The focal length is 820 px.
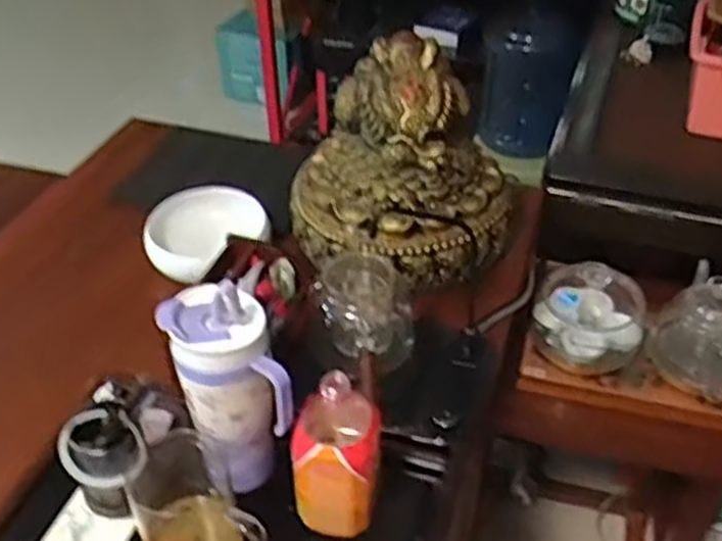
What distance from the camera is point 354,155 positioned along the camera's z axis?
1.323 m

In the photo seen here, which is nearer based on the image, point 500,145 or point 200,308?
point 200,308

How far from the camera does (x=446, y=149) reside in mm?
1291

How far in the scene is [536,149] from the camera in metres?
2.580

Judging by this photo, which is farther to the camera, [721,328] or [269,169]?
[269,169]

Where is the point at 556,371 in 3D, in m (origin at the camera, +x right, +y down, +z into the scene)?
(0.310, 0.160, 1.301)

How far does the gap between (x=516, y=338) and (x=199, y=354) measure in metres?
0.628

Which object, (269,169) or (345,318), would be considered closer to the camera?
(345,318)

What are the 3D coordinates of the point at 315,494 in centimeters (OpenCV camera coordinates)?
(-4.9, 23.8, 87.1)

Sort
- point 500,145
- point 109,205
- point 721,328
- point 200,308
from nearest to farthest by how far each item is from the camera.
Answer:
point 200,308 < point 721,328 < point 109,205 < point 500,145

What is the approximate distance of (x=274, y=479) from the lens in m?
0.930

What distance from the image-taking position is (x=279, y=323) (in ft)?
3.541

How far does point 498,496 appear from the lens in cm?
185.0

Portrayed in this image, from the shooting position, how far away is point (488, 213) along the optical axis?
131.8 centimetres

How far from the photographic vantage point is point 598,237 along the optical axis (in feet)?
5.328

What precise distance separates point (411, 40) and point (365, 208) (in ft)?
0.884

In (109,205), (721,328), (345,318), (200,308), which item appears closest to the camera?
(200,308)

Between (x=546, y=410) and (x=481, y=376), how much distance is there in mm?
132

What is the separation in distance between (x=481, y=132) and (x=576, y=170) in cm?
104.3

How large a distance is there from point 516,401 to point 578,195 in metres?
0.486

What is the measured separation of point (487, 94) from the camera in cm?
266.8

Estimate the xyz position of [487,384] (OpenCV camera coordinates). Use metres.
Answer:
(0.197, 0.177, 1.270)

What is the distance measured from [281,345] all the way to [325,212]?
0.300 meters
